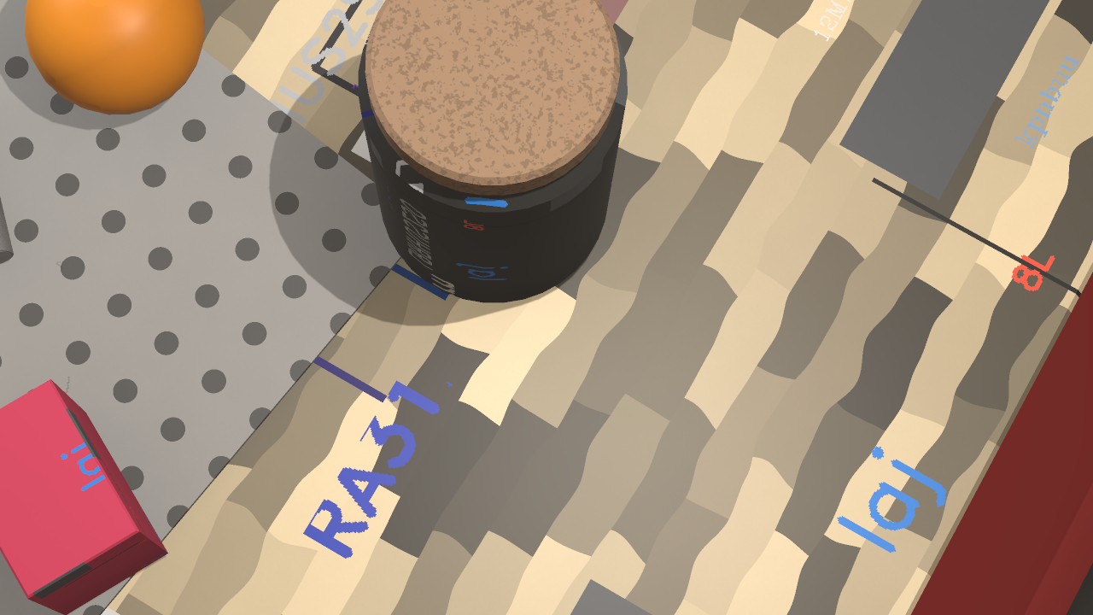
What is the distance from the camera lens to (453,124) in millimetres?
647

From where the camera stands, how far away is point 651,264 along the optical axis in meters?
0.795

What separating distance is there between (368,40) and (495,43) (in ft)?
0.134

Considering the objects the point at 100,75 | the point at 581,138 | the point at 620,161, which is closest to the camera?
the point at 581,138

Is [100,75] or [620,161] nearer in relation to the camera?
[100,75]

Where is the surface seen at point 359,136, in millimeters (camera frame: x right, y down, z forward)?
(-74, -67, 805)

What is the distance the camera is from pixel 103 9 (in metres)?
0.746

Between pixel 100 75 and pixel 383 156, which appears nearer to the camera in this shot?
pixel 383 156

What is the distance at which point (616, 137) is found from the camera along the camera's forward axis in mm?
669

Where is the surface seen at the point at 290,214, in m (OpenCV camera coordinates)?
(-0.099, -0.036, 0.794)

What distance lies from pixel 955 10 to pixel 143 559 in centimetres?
38.4

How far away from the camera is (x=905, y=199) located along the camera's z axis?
0.803m

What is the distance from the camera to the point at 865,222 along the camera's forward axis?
2.627ft

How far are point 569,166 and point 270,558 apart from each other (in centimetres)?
21.0

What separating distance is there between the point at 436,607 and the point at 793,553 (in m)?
0.136

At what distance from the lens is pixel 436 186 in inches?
25.97

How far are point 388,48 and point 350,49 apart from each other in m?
0.164

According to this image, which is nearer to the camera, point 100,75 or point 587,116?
point 587,116

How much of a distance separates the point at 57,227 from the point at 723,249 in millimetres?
259

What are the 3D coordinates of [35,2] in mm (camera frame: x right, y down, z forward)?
(-190, -113, 757)

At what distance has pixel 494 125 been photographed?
0.647 m

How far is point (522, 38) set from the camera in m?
0.655

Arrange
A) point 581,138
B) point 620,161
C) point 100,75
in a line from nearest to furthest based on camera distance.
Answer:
point 581,138 → point 100,75 → point 620,161
